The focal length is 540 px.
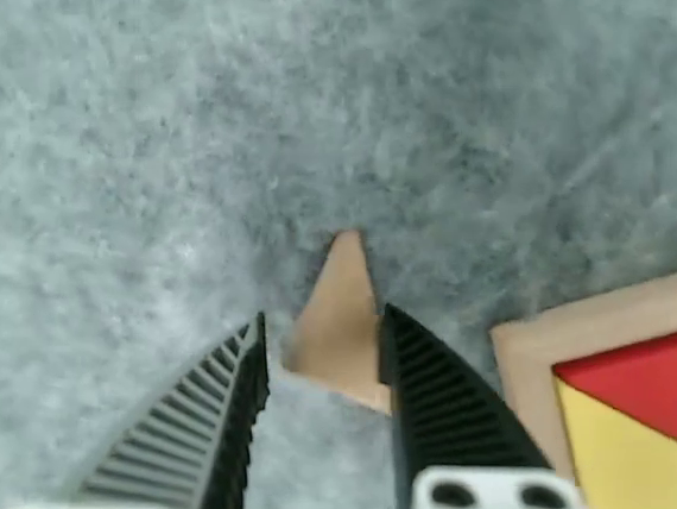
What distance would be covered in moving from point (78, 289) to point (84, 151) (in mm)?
34

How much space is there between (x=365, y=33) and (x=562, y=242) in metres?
0.07

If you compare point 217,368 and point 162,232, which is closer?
point 217,368

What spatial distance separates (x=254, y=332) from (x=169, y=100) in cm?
5.7

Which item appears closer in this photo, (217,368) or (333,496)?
(217,368)

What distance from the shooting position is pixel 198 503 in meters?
0.07

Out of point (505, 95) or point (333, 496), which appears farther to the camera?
point (333, 496)

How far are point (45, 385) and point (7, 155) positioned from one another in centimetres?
6.0

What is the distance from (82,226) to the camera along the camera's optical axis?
0.13 m

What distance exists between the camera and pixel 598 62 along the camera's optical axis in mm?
121

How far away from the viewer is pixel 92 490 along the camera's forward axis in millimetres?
77

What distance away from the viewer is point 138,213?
130mm

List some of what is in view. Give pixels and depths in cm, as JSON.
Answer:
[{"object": "tray", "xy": [536, 341], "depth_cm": 12.8}, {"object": "tan triangle", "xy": [339, 283], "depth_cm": 12.9}]

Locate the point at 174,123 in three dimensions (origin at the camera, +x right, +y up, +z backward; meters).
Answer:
(-0.039, 0.031, -0.126)

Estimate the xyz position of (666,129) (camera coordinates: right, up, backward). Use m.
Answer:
(0.074, 0.028, -0.124)

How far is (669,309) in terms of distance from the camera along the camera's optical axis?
0.12m

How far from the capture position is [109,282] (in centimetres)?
13.4

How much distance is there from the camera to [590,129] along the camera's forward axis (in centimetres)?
12.4
